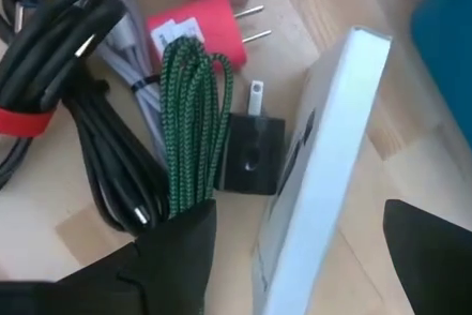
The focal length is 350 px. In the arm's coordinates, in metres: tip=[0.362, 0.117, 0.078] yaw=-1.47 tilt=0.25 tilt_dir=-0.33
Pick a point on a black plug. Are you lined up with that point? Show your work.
Black plug: at (247, 176)
Where the gripper would land: (297, 204)
Gap right in the image ≈ -0.014 m
Gap up in the image ≈ -0.001 m
Image right, in the arm's axes = (cos(yaw), sin(yaw)) = (cos(-1.47), sin(-1.47)) = (0.101, -0.995)
Image up, in the arm's axes = (-sin(yaw), cos(yaw)) = (0.995, 0.101)
Move = gap right × image right + gap up × image up = -0.014 × (0.101, -0.995) + (-0.001) × (0.995, 0.101) = (-0.002, 0.014) m
New position = tip + move = (0.362, 0.117) + (-0.002, 0.014) = (0.360, 0.131) m
Distance to move = √((-0.002)² + 0.014²) = 0.014 m
Lined up (within 0.02 m)? 0.014 < 0.02, so yes
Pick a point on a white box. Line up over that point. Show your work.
White box: at (345, 75)
Where the gripper would land: (297, 204)
Gap right in the image ≈ 0.016 m
Gap up in the image ≈ 0.043 m
Image right, in the arm's axes = (cos(yaw), sin(yaw)) = (cos(-1.47), sin(-1.47)) = (0.101, -0.995)
Image up, in the arm's axes = (-sin(yaw), cos(yaw)) = (0.995, 0.101)
Move = gap right × image right + gap up × image up = 0.016 × (0.101, -0.995) + 0.043 × (0.995, 0.101) = (0.044, -0.012) m
New position = tip + move = (0.362, 0.117) + (0.044, -0.012) = (0.406, 0.105) m
Distance to move = √(0.044² + (-0.012)²) = 0.046 m
Lined up to begin with (within 0.02 m)? 0.046 ≥ 0.02, so no
